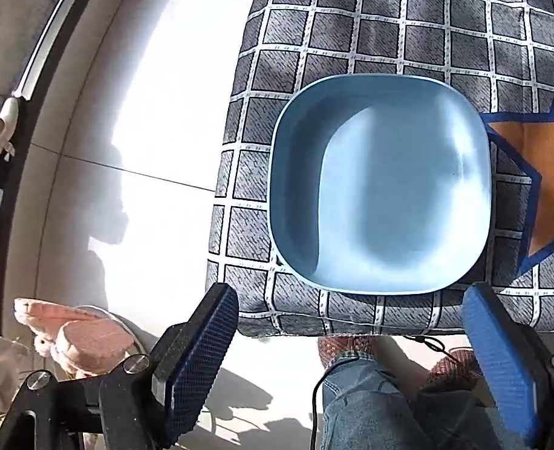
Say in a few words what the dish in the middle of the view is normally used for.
Holding or serving food.
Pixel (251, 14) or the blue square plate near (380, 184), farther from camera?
pixel (251, 14)
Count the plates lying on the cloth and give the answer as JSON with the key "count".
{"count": 1}
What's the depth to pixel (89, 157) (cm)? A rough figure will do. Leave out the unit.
98
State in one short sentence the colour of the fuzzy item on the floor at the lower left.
The fuzzy item is pink.
